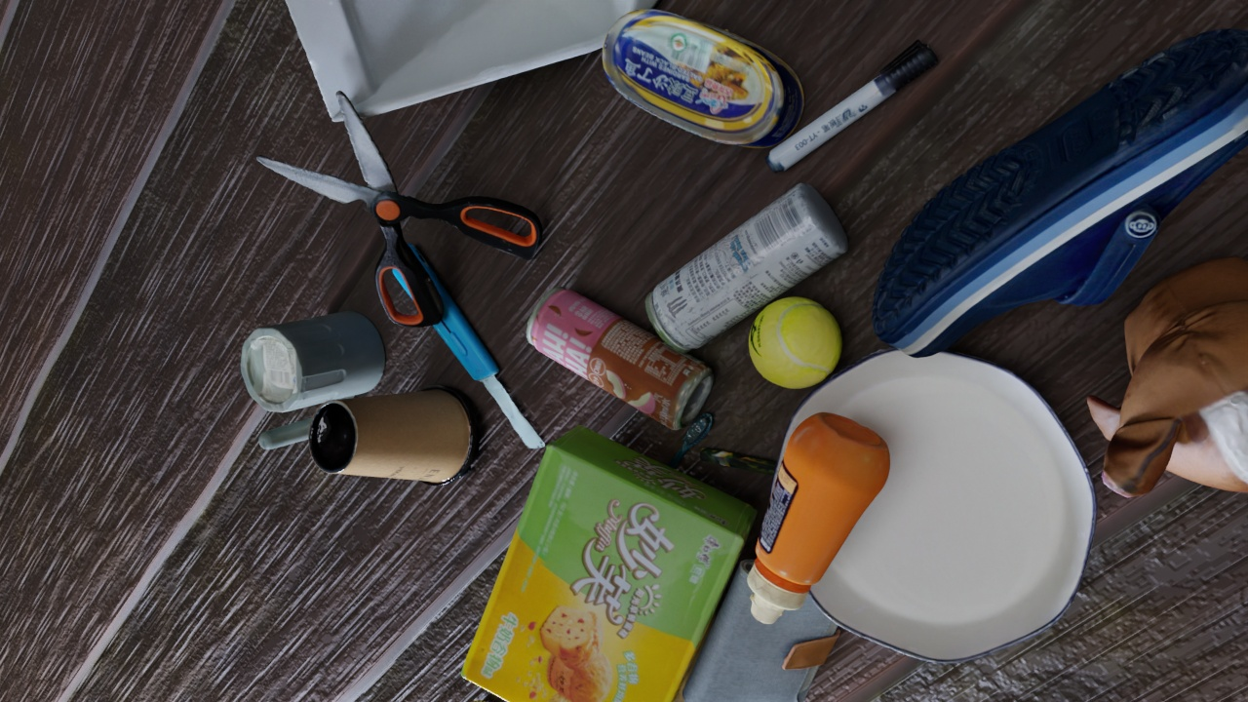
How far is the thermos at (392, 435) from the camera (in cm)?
78.6
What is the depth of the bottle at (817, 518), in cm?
59.2
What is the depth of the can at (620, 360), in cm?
70.9
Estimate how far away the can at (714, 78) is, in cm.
64.5
